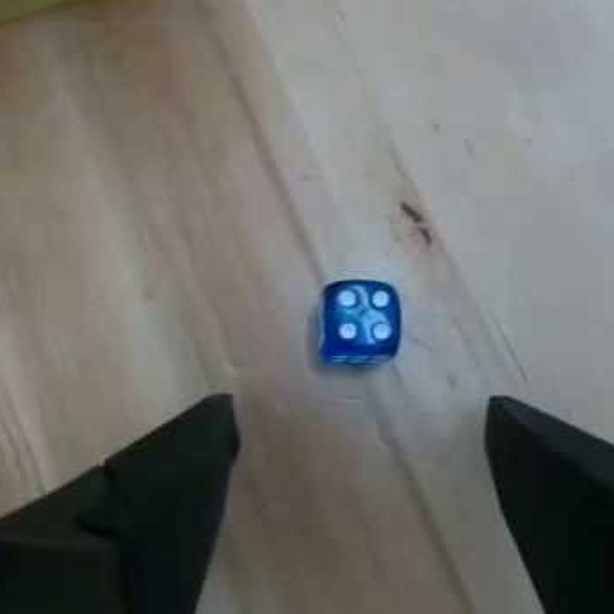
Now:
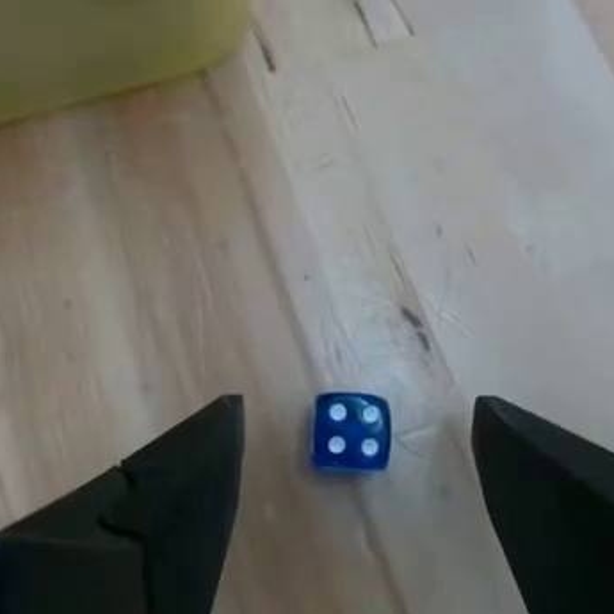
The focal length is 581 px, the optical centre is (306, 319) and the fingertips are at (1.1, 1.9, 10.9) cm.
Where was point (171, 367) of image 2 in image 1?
[173, 272]
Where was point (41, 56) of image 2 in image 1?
out of view
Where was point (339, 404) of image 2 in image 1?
[347, 291]
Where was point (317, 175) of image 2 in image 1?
[310, 76]
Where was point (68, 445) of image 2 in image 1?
[73, 356]
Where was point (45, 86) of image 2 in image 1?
out of view
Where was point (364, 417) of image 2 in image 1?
[373, 302]
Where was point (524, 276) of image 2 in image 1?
[521, 169]
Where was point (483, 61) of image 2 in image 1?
out of view
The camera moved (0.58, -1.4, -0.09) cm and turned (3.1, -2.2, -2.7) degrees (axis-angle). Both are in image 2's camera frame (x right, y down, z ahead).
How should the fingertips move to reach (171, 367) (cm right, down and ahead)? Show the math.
Match in image 1: (173, 272)
Lens distortion: small
Without the rotation = (173, 272) rotated by (-3.1, 2.2, 2.7) degrees = (198, 298)
Disparity in y = 298 - 367 = -69 px
Pixels from centre = 298 - 319 = -21 px
Depth = (focal length * move down - pixels from centre * move ahead) / disparity = (581 * (-1.4) - (-21) * (-0.09)) / (-69) = (-813.4 - 1.89) / (-69) = -815.29 / (-69) = 11.8 cm
Right of the camera = (x - centre x) * depth / focal length = (171 - 306) * 11.8 / 581 = -2.7 cm
Down from the camera = (y - centre y) * depth / focal length = (367 - 319) * 11.8 / 581 = 1.0 cm
Offset = (right, down, depth) - fingertips = (-2.7, 1.0, 11.8) - (1.1, 1.9, 10.9) = (-3.8, -0.9, 0.9) cm
If I closed now, would that point be between the fingertips? maybe
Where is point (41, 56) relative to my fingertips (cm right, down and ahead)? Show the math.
Match in image 1: out of view, so can't triangulate
Depth ~ 11.7 cm
Right of the camera = (x - centre x) * depth / focal length = (41 - 306) * 11.7 / 581 = -5.3 cm
Down from the camera = (y - centre y) * depth / focal length = (56 - 319) * 11.7 / 581 = -5.3 cm
Offset = (right, down, depth) - fingertips = (-5.3, -5.3, 11.7) - (1.1, 1.9, 10.9) = (-6.4, -7.2, 0.8) cm
If I closed now, would that point be between the fingertips? no
